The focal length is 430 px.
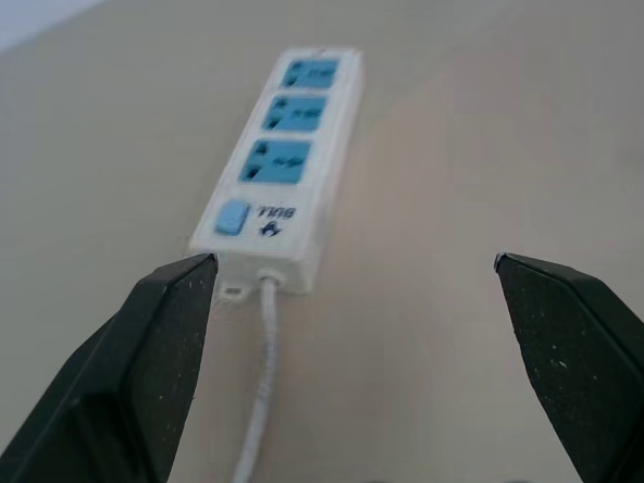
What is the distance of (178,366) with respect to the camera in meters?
0.076

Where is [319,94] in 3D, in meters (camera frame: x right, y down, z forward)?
(-0.002, -0.086, 0.248)

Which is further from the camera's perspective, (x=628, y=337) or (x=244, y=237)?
(x=244, y=237)

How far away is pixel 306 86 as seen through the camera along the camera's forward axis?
0.833ft

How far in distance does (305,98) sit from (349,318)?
0.128 metres

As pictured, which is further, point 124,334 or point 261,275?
point 261,275

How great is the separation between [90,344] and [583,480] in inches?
3.26

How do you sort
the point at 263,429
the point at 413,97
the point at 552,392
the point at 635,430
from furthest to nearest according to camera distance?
the point at 413,97 → the point at 263,429 → the point at 552,392 → the point at 635,430

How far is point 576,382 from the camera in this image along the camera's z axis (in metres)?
0.074

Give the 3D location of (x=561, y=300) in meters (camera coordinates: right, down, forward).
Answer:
(0.043, 0.011, 0.077)

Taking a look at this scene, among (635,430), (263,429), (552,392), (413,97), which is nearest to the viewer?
(635,430)

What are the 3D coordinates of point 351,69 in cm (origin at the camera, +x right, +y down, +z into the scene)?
(1.8, -10.4, 25.8)

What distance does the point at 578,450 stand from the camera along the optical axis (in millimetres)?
75

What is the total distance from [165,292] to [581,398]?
0.073 meters

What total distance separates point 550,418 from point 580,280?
28mm

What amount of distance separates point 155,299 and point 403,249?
17.0 centimetres

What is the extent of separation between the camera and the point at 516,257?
0.314 ft

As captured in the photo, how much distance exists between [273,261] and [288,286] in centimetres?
2.6

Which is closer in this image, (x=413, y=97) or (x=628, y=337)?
(x=628, y=337)

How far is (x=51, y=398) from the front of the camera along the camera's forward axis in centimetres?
5.8

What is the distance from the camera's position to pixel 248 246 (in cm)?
19.1

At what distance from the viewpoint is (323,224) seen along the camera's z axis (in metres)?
0.224

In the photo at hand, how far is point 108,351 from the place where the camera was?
62 mm
